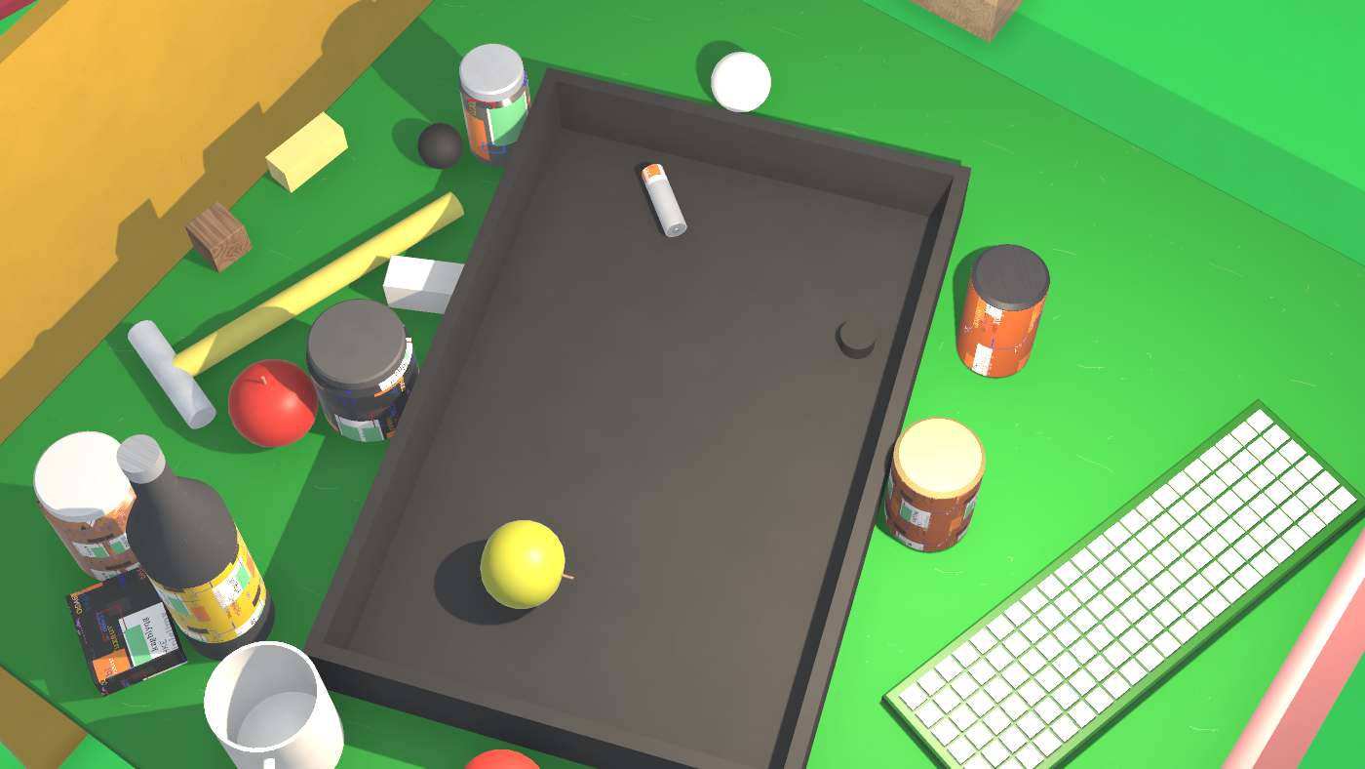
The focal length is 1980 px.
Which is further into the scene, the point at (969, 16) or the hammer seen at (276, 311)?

point at (969, 16)

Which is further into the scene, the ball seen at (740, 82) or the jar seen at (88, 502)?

ball

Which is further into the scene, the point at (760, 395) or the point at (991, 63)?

point at (991, 63)

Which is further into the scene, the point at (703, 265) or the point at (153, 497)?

point at (703, 265)

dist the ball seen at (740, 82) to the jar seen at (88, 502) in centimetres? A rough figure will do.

70

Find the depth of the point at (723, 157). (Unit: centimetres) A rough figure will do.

185

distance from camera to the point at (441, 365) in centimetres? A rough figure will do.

169

